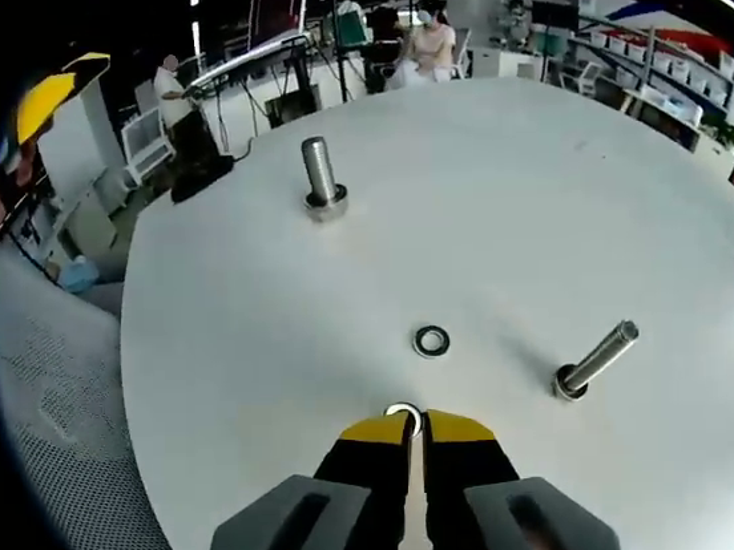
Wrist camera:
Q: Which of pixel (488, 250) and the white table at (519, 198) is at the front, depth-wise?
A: Pixel (488, 250)
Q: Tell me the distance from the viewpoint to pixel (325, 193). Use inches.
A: About 8.4 in
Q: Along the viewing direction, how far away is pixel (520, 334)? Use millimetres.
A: About 133 mm
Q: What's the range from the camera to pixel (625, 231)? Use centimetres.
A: About 16.8 cm
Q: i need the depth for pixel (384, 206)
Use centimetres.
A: About 22.7 cm
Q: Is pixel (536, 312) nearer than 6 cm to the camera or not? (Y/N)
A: N
